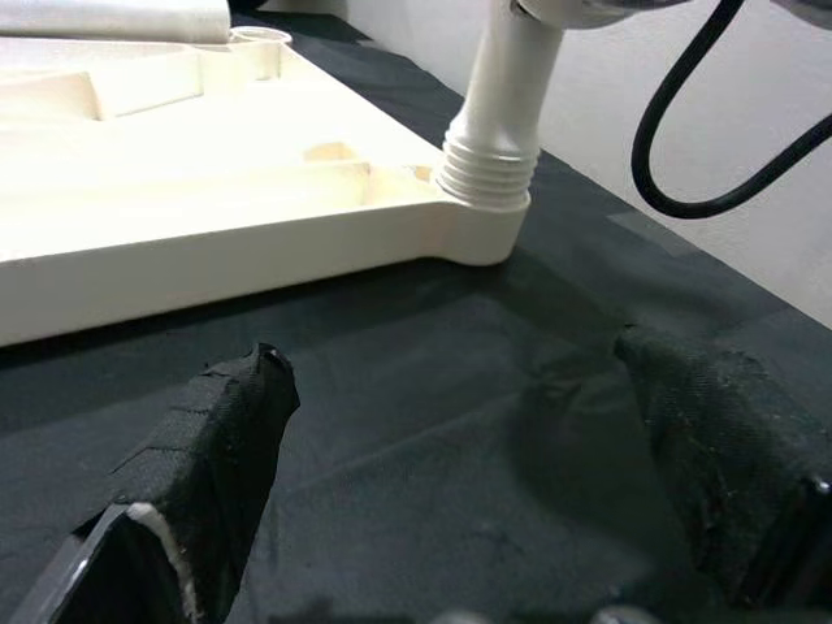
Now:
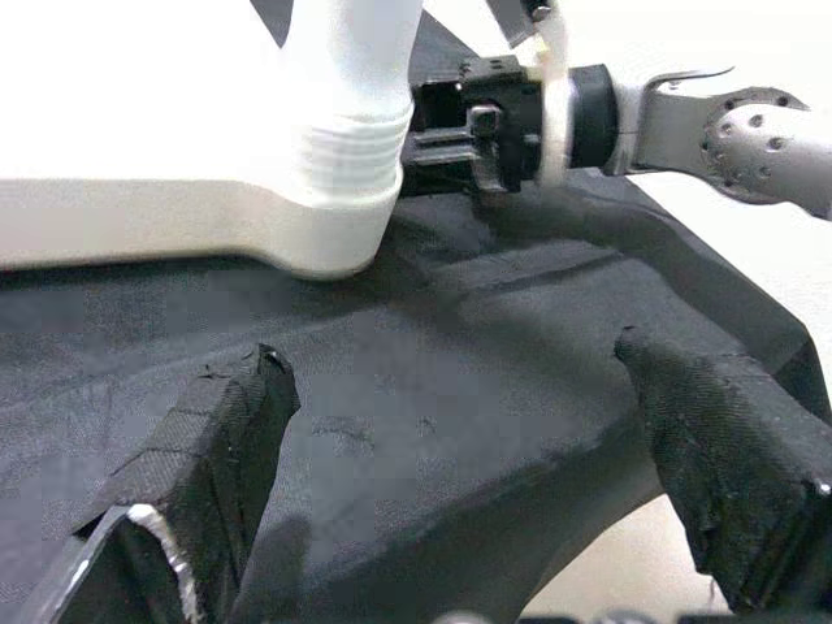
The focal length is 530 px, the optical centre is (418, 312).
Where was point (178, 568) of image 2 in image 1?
on the gripper
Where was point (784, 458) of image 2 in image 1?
on the gripper
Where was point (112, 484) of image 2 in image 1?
on the gripper
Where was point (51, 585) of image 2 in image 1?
on the gripper
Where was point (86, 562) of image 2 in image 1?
on the gripper
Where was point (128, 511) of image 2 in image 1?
on the gripper
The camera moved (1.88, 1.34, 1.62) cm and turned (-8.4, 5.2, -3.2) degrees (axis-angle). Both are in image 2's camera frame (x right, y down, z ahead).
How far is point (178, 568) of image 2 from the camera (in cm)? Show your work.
Match in image 1: it moves with the camera, so can't triangulate
Estimated depth ≈ 6.8 cm
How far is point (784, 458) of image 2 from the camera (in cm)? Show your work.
Match in image 1: it moves with the camera, so can't triangulate
Estimated depth ≈ 6.5 cm
